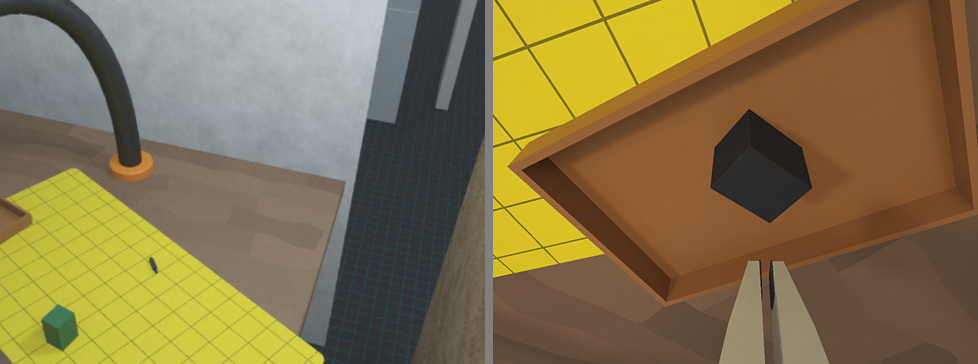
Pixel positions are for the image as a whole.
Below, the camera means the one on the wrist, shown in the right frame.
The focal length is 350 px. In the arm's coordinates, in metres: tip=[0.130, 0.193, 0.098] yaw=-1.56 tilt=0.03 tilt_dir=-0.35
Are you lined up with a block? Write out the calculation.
Block: at (760, 167)
Spot straight below the gripper: (759, 184)
Error right in the picture ≈ 0.000 m
Error up in the picture ≈ 0.011 m
Picture right, in the arm's axes = (cos(yaw), sin(yaw)) = (cos(-1.56), sin(-1.56)) = (0.011, -1.000)
Picture up, in the arm's axes = (-sin(yaw), cos(yaw)) = (1.000, 0.011)
Move = error right · picture right + error up · picture up = 0.000 · (0.011, -1.000) + 0.011 · (1.000, 0.011) = (0.011, 0.000) m
New position = tip + move = (0.130, 0.193) + (0.011, 0.000) = (0.141, 0.193) m
Length of the move = √(0.011² + 0.000²) = 0.011 m
Lined up (within 0.02 m)? 0.011 < 0.02, so yes
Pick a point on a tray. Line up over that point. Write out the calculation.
Tray: at (818, 89)
Spot straight below the gripper: (759, 184)
Error right in the picture ≈ 0.030 m
Error up in the picture ≈ 0.033 m
Picture right, in the arm's axes = (cos(yaw), sin(yaw)) = (cos(-1.56), sin(-1.56)) = (0.011, -1.000)
Picture up, in the arm's axes = (-sin(yaw), cos(yaw)) = (1.000, 0.011)
Move = error right · picture right + error up · picture up = 0.030 · (0.011, -1.000) + 0.033 · (1.000, 0.011) = (0.033, -0.030) m
New position = tip + move = (0.130, 0.193) + (0.033, -0.030) = (0.163, 0.163) m
Length of the move = √(0.033² + (-0.030)²) = 0.045 m
Lined up already (within 0.02 m)? 0.045 ≥ 0.02, so no
